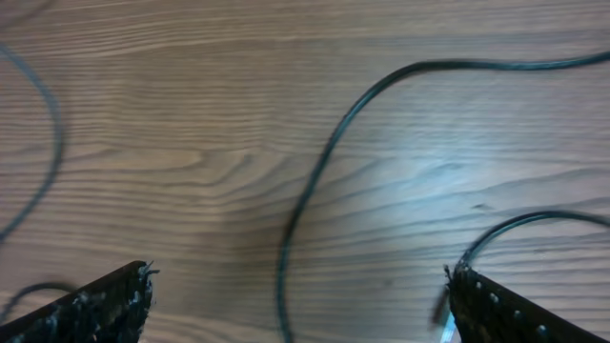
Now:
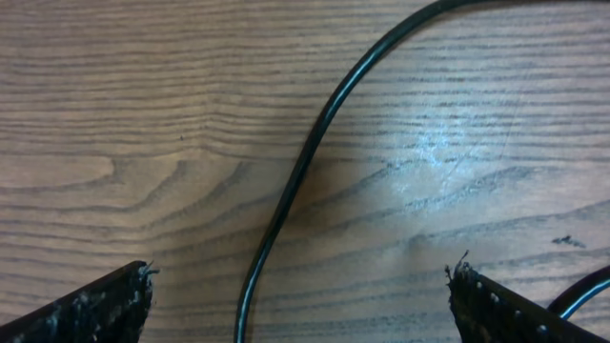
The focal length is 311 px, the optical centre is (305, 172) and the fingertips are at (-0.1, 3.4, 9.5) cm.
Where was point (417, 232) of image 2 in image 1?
[394, 200]
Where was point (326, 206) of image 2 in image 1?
[339, 183]
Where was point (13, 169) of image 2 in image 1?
[134, 157]
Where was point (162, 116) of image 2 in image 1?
[236, 126]
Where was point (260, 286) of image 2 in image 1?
[295, 234]
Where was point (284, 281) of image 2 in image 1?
[310, 231]
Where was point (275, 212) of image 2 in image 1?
[305, 188]
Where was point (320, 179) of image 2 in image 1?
[336, 167]
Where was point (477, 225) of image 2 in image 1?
[430, 197]
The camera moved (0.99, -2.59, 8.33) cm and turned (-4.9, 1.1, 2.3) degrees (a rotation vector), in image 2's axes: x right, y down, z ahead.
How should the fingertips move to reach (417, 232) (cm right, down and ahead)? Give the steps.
Same point in image 1: (394, 200)
Lens distortion: small
With the camera's turn undone = (394, 200) rotated by (4.9, -1.1, -2.3) degrees = (388, 170)
Disparity in y = 170 - 232 = -62 px
Pixels from centre = 170 - 172 = -2 px
Depth = (focal length × move down - pixels from centre × move ahead) / disparity = (311 × (-2.59) - (-2) × 8.33) / (-62) = (-805.49 - (-16.66)) / (-62) = -788.83 / (-62) = 12.7 cm
Right of the camera = (x - centre x) × depth / focal length = (417 - 305) × 12.7 / 311 = 4.6 cm
Down from the camera = (y - centre y) × depth / focal length = (232 - 172) × 12.7 / 311 = 2.5 cm
From the fingertips = (right, down, depth) - fingertips = (4.6, 2.5, 12.7) - (-0.1, 3.4, 9.5) = (4.7, -0.9, 3.2) cm
Would the fingertips close on that exact spot? no
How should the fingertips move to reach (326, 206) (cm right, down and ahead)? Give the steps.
Same point in image 1: (339, 183)
Lens distortion: small
With the camera's turn undone = (339, 183) rotated by (4.9, -1.1, -2.3) degrees = (333, 155)
Disparity in y = 155 - 206 = -51 px
Pixels from centre = 155 - 172 = -17 px
Depth = (focal length × move down - pixels from centre × move ahead) / disparity = (311 × (-2.59) - (-17) × 8.33) / (-51) = (-805.49 - (-141.61)) / (-51) = -663.88 / (-51) = 13.0 cm
Right of the camera = (x - centre x) × depth / focal length = (326 - 305) × 13.0 / 311 = 0.9 cm
Down from the camera = (y - centre y) × depth / focal length = (206 - 172) × 13.0 / 311 = 1.4 cm
From the fingertips = (right, down, depth) - fingertips = (0.9, 1.4, 13.0) - (-0.1, 3.4, 9.5) = (1.0, -2.0, 3.5) cm
Would the fingertips close on that exact spot? no
